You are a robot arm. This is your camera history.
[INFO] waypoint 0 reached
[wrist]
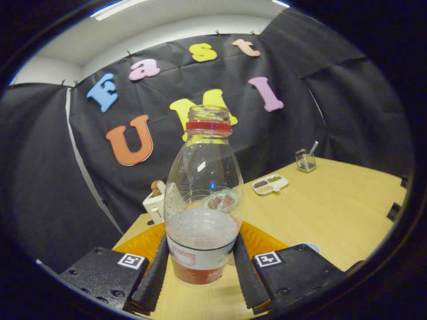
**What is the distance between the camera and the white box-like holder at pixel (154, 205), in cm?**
About 50 cm.

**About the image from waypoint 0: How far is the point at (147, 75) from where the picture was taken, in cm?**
About 79 cm.

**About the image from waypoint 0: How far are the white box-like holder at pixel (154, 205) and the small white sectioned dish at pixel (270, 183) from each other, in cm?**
About 53 cm.

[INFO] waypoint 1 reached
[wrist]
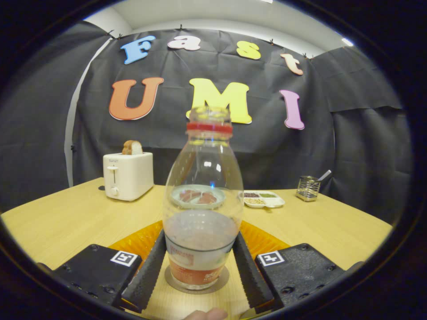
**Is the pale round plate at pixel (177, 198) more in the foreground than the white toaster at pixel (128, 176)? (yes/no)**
Yes.

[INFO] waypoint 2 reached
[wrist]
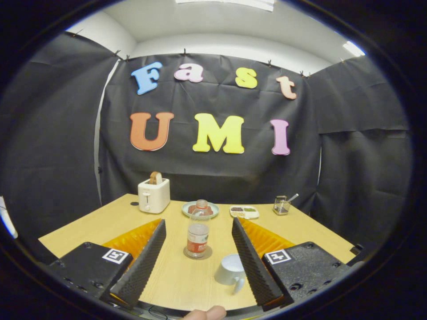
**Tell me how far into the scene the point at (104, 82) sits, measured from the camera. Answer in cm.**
About 78 cm.

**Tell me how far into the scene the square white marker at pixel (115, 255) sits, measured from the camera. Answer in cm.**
About 5 cm.

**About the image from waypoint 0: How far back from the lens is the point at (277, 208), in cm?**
About 45 cm.

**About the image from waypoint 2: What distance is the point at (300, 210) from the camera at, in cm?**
About 104 cm.

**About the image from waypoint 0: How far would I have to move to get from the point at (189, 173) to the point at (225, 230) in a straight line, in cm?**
About 5 cm.

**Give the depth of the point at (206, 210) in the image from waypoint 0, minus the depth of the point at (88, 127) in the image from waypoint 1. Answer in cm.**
-51 cm.

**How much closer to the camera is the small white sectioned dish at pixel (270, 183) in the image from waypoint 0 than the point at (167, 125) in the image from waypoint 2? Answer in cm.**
29 cm.

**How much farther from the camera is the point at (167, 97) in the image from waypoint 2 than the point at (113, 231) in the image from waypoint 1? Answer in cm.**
75 cm.

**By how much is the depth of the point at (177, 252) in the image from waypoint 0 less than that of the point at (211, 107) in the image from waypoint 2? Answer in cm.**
91 cm.

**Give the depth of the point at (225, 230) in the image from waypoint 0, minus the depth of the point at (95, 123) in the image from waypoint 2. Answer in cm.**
-71 cm.

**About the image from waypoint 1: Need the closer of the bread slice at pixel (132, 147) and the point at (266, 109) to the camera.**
The bread slice at pixel (132, 147).

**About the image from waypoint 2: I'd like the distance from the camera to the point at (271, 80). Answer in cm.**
About 106 cm.

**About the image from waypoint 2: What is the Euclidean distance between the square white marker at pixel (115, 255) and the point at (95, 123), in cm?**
About 117 cm.

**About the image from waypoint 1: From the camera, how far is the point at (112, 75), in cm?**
About 61 cm.

